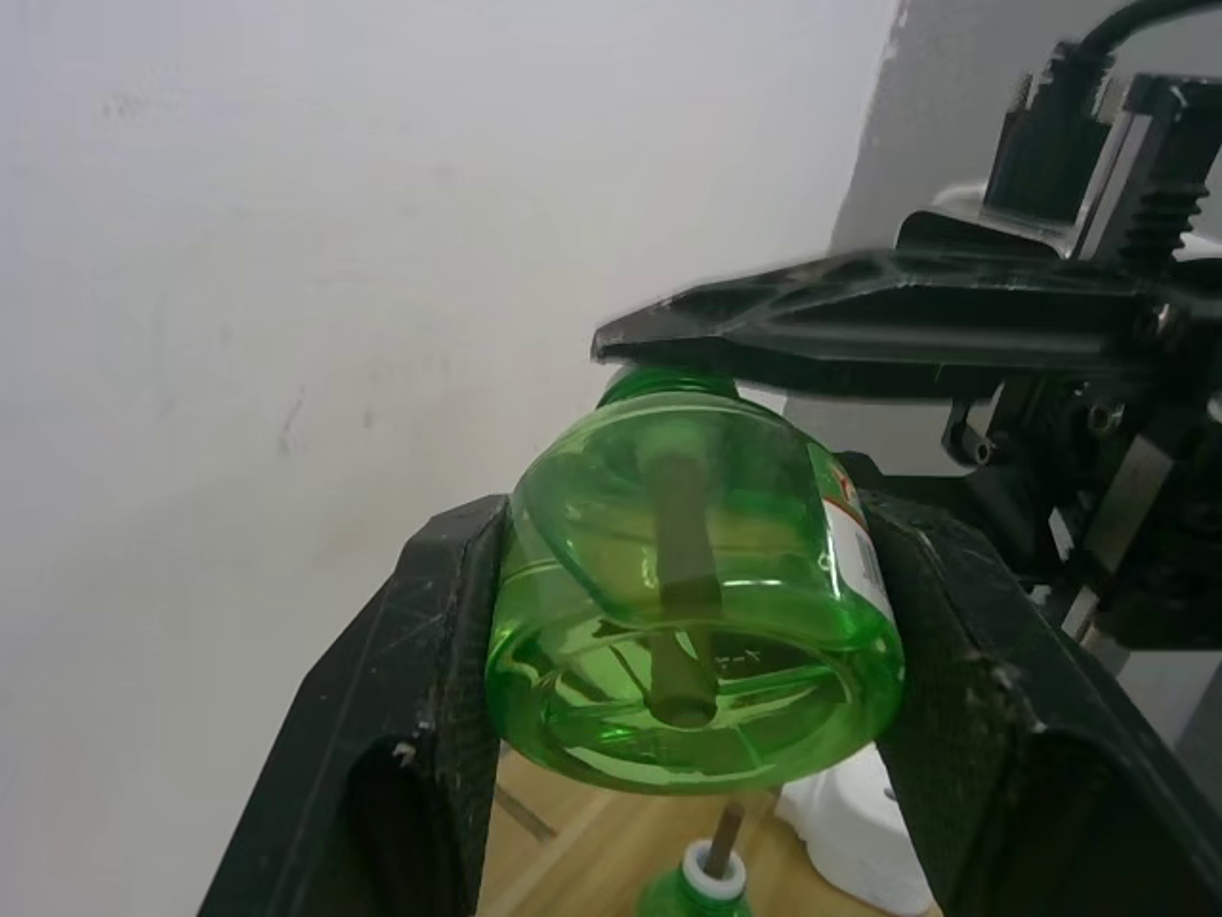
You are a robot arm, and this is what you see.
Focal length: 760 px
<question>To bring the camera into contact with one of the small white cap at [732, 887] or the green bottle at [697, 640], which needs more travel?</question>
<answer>the small white cap</answer>
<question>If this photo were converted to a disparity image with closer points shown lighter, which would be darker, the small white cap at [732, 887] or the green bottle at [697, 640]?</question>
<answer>the small white cap</answer>
